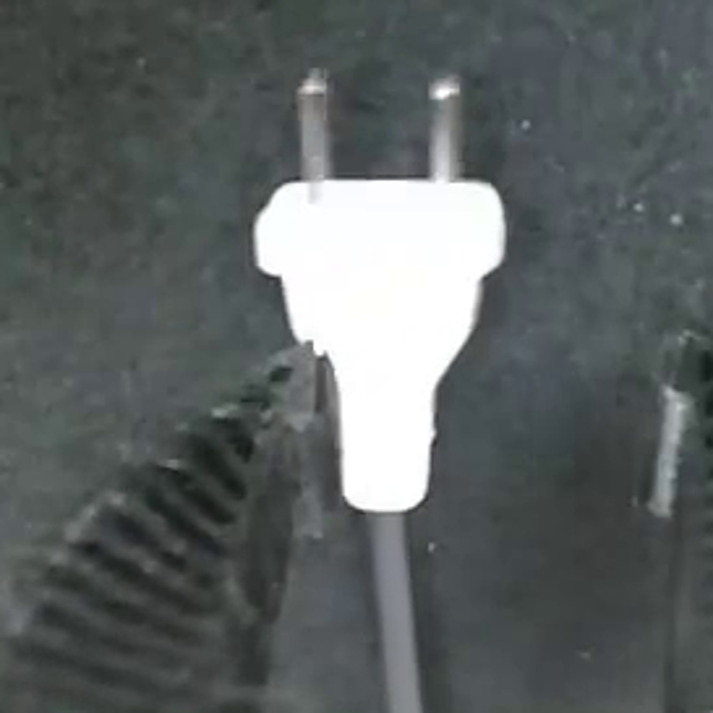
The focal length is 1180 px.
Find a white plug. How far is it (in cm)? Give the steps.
Location: (382, 265)
Edge pixels: (257, 246), (475, 317)
Size in the image = sqrt((475 - 257)**2 + (317 - 246)**2) = 229 px
True size ~ 2.4 cm
Depth = focal length * true size / size in the image = 1180 * 2.4 / 229 = 12.4 cm
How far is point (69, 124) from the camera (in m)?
0.12
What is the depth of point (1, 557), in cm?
14.3
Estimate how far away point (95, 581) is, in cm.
9.5
